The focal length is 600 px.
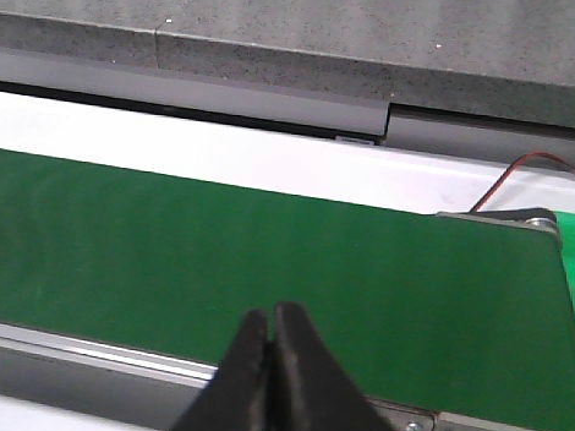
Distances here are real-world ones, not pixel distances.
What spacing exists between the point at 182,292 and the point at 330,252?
9.5 centimetres

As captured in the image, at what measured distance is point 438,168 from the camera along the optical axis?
1.882ft

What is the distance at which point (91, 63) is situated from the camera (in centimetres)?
60.3

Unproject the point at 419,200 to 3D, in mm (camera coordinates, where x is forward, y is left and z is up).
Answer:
(536, -116, 14)

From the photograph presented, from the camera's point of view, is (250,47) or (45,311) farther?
(250,47)

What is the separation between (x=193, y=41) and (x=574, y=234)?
36.2cm

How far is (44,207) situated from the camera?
1.310 ft

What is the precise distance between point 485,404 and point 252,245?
6.26 inches

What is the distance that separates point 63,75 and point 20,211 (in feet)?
0.897

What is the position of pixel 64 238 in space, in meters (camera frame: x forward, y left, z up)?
(0.378, 0.141, -0.014)

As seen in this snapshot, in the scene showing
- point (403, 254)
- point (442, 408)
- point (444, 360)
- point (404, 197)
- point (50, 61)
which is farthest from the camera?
point (50, 61)

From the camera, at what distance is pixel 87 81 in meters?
0.621

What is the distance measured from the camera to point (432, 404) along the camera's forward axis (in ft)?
0.988

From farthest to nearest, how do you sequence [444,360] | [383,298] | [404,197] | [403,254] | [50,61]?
[50,61], [404,197], [403,254], [383,298], [444,360]

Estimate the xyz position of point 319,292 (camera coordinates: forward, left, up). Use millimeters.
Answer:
(354, -19, -44)

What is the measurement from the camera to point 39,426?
1.174 ft

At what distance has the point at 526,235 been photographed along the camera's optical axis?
15.72 inches

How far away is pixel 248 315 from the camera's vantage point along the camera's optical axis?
107 millimetres

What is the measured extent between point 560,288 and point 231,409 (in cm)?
33.3

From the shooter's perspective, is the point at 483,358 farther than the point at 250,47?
No

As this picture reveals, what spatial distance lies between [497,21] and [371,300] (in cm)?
39.5

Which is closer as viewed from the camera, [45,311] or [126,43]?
[45,311]

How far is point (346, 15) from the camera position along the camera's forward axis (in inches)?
24.02
